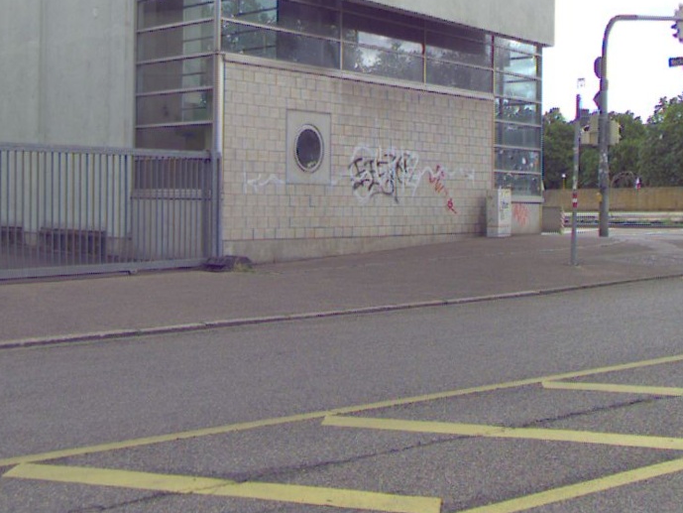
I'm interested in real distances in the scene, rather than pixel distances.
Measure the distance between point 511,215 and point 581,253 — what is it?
733 cm

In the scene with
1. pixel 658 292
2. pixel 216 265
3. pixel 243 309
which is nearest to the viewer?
pixel 243 309

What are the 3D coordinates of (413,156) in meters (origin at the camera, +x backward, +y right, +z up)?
(-22.25, 1.60, 2.18)

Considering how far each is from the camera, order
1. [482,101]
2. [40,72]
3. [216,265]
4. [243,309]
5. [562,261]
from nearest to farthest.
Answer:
[243,309]
[216,265]
[562,261]
[40,72]
[482,101]

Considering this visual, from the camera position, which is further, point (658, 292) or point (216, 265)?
point (216, 265)

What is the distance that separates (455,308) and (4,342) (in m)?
5.19

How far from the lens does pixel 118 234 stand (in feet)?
61.2

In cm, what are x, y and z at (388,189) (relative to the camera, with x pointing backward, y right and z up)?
(-2154, 100, 142)

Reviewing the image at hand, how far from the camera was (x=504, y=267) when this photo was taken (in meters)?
16.6

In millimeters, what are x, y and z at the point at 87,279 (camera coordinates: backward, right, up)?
(-13720, -3633, -322)

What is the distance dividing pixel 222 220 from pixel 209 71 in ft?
8.53

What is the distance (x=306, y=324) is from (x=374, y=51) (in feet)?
38.6

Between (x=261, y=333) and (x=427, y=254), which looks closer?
(x=261, y=333)

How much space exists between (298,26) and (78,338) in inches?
433

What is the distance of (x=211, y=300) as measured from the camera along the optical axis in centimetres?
1205

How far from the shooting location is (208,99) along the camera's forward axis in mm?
17213

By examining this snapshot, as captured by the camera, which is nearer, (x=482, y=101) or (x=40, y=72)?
(x=40, y=72)

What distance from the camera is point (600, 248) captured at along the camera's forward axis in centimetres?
1934

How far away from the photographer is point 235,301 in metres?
12.2

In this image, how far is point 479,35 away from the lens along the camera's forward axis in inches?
951

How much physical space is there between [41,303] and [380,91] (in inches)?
447

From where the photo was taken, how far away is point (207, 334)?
9587 millimetres

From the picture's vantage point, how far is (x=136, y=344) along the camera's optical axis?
9011 mm
